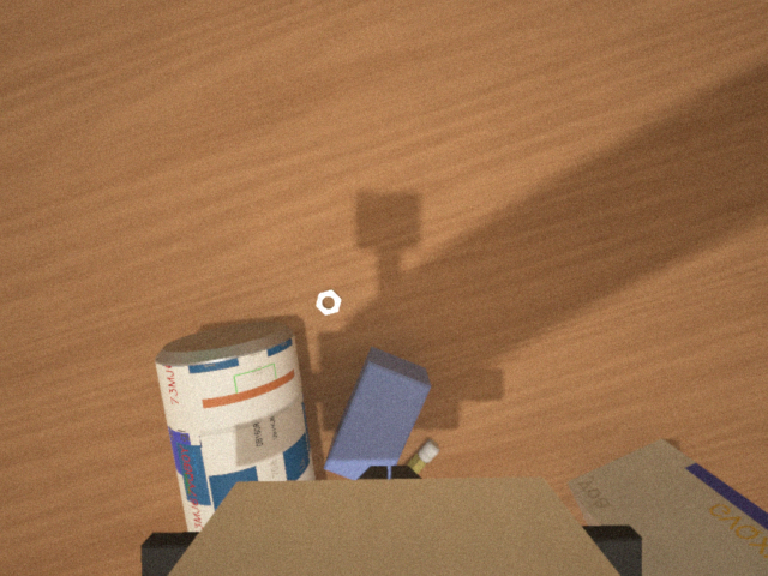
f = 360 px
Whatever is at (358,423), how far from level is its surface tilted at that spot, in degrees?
0 degrees
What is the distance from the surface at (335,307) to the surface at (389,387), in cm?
5.6 cm
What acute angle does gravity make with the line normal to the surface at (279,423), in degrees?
55 degrees
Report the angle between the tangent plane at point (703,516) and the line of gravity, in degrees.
0 degrees
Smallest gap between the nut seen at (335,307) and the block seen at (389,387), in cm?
3.0 cm
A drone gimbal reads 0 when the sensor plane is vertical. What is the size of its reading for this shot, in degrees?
83 degrees
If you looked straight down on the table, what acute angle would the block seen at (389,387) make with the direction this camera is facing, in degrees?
18 degrees
